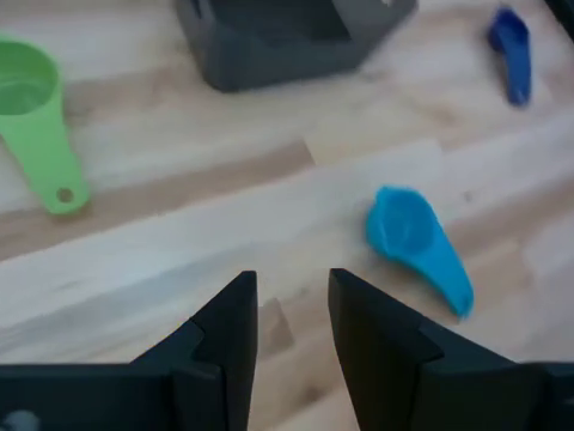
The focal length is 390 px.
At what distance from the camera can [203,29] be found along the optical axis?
0.966 ft

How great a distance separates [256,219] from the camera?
0.32 metres

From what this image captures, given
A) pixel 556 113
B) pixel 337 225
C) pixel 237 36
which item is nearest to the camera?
pixel 237 36

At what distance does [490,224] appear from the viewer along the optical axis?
16.00 inches

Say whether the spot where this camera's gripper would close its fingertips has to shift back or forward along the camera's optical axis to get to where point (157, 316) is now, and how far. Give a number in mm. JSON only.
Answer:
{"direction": "forward", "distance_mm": 154}

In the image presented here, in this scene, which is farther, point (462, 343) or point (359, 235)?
point (359, 235)

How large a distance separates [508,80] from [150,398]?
558mm

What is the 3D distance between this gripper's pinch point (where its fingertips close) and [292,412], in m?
0.20

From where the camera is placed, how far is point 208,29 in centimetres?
28.6

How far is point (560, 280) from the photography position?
41.1 centimetres

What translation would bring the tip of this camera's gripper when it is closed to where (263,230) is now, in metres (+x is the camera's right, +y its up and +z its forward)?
(-0.021, 0.008, 0.207)

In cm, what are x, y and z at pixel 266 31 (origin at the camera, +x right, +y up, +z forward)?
(-2.2, 18.7, 39.4)

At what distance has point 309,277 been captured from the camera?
12.43 inches

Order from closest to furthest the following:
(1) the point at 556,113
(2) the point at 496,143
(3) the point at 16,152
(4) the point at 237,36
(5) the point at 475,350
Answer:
(5) the point at 475,350 < (3) the point at 16,152 < (4) the point at 237,36 < (2) the point at 496,143 < (1) the point at 556,113

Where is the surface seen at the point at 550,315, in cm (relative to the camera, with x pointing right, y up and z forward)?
(25.3, -9.7, 39.1)

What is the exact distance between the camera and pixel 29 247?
0.820ft

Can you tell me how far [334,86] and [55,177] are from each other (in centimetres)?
27.4

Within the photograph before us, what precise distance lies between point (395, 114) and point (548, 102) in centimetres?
24.4

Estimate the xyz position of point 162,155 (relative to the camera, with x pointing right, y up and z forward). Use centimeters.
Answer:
(-10.2, 4.9, 30.8)

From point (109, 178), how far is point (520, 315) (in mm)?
386

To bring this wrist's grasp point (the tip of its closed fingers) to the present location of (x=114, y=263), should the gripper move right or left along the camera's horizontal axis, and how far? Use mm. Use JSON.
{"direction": "left", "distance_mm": 125}

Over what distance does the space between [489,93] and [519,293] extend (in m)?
0.24

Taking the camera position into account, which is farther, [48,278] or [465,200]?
[465,200]

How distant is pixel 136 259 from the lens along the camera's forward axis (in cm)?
27.3

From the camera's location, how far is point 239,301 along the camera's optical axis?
8.3 centimetres

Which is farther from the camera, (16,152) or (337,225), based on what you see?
(337,225)
